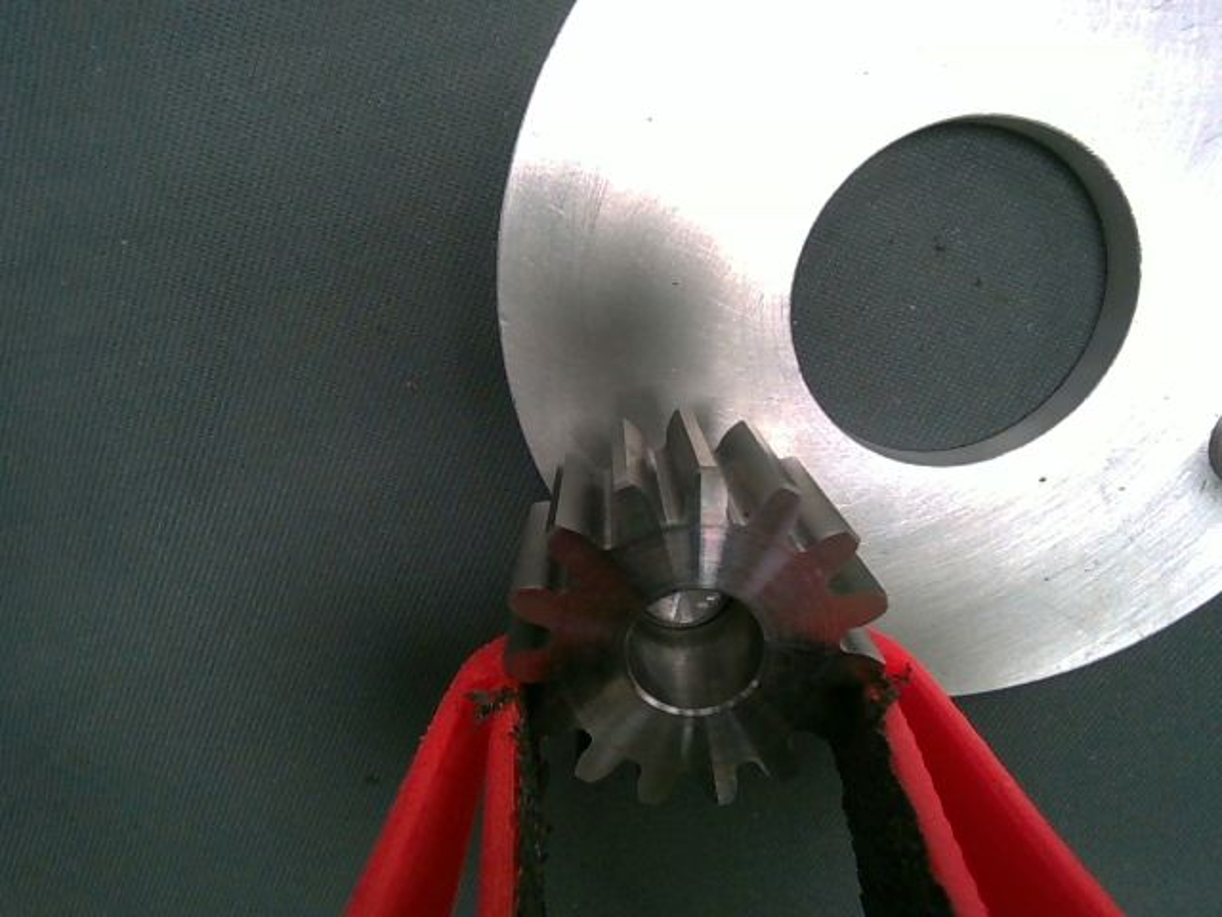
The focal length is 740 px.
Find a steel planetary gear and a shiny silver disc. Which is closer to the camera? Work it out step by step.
Steel planetary gear: at (694, 587), depth ~ 7.6 cm
Shiny silver disc: at (680, 163), depth ~ 10.2 cm
Depths: 7.6 < 10.2
Closer to the camera: steel planetary gear
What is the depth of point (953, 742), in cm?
7.2
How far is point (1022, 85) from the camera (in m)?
0.098
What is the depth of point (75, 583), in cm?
13.3
